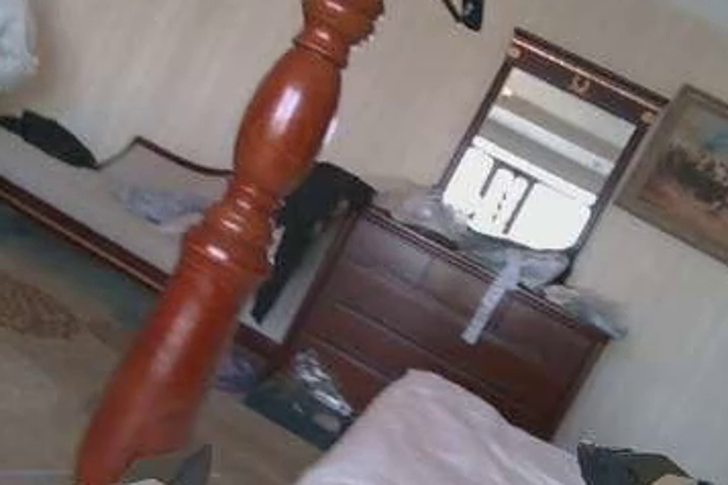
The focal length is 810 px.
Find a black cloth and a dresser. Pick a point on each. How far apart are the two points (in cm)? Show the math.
Black cloth: at (331, 192), depth ≈ 302.5 cm
Dresser: at (398, 296), depth ≈ 330.5 cm
Difference across the image ≈ 47.9 cm
Depth difference = 330.5 − 302.5 = 28.0 cm
Distance = √(difference across the image² + depth difference²) = √(47.9² + 28.0²) = 55.5 cm
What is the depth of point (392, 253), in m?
3.315
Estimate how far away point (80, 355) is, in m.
2.700
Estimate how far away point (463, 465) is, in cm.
127.1
